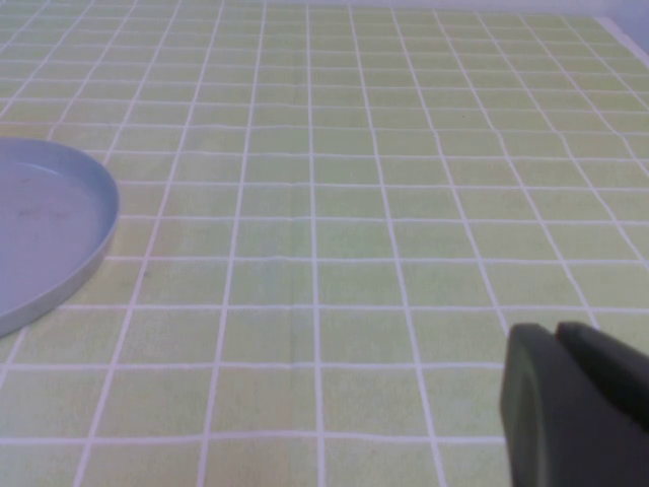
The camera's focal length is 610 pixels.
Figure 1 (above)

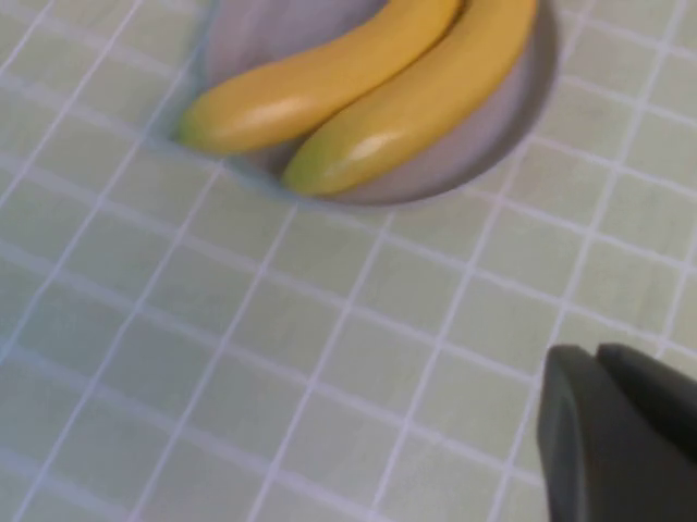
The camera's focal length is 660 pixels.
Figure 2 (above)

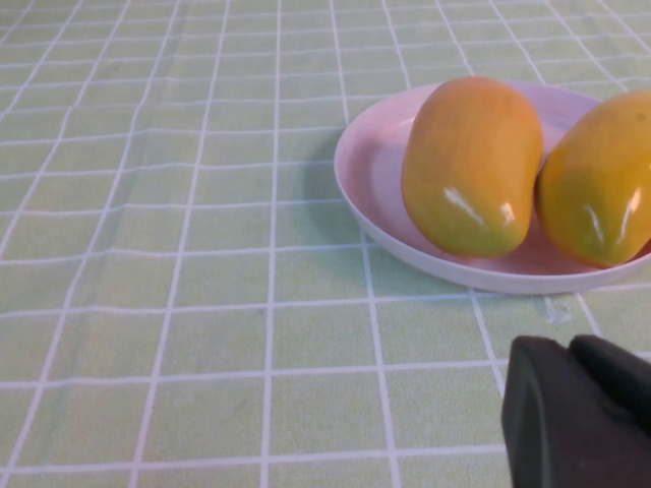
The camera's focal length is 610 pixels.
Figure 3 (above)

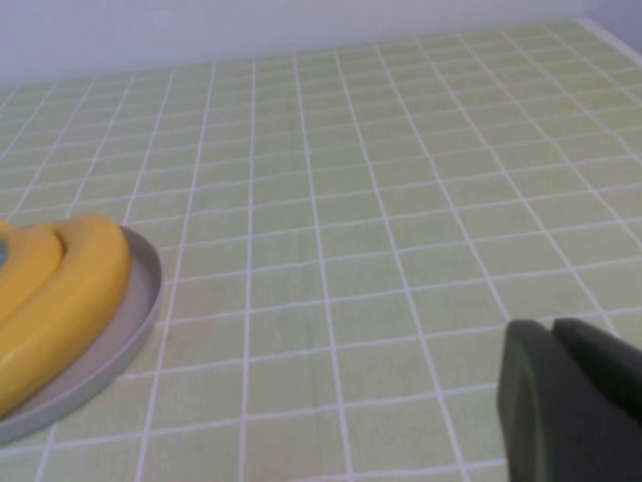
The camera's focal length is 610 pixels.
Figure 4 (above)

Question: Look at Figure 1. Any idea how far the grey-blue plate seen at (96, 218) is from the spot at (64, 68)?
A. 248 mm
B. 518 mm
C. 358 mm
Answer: A

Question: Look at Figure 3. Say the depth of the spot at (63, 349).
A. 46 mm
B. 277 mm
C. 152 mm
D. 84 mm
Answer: B

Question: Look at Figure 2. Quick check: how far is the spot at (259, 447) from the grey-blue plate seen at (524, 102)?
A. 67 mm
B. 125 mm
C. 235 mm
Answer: C

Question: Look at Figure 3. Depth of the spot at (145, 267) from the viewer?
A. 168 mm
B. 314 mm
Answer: B

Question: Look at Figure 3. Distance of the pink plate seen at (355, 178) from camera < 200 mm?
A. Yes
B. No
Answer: B

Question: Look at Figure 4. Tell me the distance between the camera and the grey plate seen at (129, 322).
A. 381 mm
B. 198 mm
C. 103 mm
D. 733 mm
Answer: A

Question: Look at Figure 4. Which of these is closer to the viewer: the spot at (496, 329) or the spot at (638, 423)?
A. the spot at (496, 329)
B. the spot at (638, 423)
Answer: B

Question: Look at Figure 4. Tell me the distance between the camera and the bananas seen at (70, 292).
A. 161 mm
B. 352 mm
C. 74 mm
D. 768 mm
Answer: B

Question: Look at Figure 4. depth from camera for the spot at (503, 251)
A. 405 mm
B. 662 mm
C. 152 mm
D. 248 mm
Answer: A

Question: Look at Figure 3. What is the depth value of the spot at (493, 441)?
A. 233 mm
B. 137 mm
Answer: A

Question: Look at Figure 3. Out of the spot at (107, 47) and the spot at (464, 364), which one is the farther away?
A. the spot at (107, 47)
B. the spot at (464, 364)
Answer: A

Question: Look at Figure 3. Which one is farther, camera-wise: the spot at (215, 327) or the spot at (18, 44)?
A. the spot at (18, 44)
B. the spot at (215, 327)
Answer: A

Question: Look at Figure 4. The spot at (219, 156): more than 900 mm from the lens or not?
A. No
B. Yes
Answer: A

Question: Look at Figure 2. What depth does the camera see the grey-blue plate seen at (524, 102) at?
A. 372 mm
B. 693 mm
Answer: A

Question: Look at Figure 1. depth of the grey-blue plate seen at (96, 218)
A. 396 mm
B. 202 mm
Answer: A

